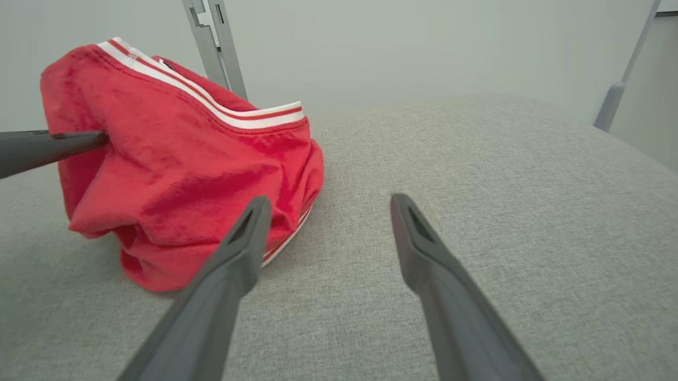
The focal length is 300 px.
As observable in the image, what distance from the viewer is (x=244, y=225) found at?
0.302 feet

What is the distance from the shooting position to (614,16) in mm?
678

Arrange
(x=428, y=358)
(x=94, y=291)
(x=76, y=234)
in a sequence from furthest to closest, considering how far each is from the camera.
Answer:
(x=76, y=234), (x=94, y=291), (x=428, y=358)

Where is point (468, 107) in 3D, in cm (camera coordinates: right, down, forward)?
(17.7, -11.4, 41.9)

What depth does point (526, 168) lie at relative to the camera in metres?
0.291

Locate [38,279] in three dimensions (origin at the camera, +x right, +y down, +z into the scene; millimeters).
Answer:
(-231, 70, 211)

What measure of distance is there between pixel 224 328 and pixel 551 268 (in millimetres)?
217

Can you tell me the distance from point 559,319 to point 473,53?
67.1 centimetres

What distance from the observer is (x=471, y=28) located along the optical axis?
2.166ft

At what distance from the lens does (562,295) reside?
19.2 cm

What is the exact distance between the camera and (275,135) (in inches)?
9.45

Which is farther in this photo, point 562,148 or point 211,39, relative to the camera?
point 211,39

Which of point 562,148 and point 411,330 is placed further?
point 562,148

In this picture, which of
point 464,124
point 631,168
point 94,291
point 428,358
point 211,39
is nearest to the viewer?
point 428,358

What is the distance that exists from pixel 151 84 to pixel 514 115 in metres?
0.402

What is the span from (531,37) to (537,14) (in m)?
0.048

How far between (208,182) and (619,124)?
1.082 m

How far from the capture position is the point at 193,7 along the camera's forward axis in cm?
57.0

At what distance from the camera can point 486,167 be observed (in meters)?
0.295

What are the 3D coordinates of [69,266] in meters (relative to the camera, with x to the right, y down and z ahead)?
(-0.212, 0.060, 0.219)

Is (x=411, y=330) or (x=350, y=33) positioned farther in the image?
(x=350, y=33)

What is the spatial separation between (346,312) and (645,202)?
0.262m

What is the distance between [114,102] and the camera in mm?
182
